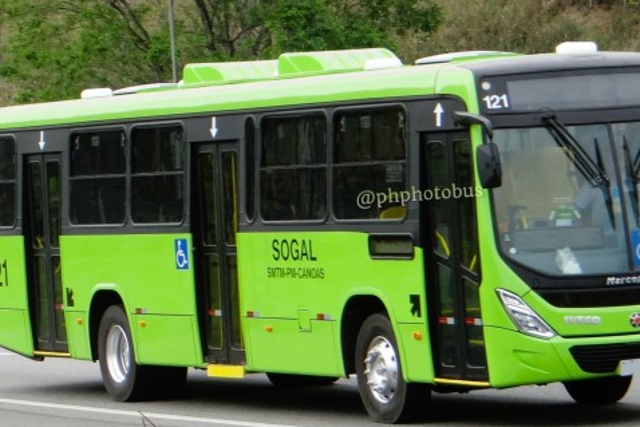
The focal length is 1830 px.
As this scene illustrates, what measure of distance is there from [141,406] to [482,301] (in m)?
5.57

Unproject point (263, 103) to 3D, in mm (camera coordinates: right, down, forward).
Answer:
(-513, -989, 16493)

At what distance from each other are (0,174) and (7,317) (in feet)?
5.37

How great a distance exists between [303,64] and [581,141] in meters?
3.81

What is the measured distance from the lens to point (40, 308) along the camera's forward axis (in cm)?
2020

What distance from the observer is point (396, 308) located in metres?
14.5

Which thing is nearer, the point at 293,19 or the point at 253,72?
the point at 253,72

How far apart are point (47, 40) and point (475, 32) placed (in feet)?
46.8

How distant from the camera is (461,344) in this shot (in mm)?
13909

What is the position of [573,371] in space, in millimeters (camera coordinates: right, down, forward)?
(1861, 1159, 13394)

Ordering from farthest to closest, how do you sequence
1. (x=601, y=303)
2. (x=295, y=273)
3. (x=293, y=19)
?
(x=293, y=19) > (x=295, y=273) > (x=601, y=303)

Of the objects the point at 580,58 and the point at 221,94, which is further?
the point at 221,94

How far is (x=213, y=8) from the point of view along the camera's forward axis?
4944 cm

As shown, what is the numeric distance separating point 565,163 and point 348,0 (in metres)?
37.3

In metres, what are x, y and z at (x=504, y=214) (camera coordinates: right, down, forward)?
(1.37, 0.01, 13.61)

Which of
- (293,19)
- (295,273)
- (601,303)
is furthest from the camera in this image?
(293,19)

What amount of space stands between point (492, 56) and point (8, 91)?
54.2 metres

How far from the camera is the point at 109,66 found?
49.3 metres

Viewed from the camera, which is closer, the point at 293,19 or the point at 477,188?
the point at 477,188

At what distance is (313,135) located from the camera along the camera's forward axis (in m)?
15.7

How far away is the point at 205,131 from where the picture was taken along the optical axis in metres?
17.3

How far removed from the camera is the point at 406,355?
14.4 metres

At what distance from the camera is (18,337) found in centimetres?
2046
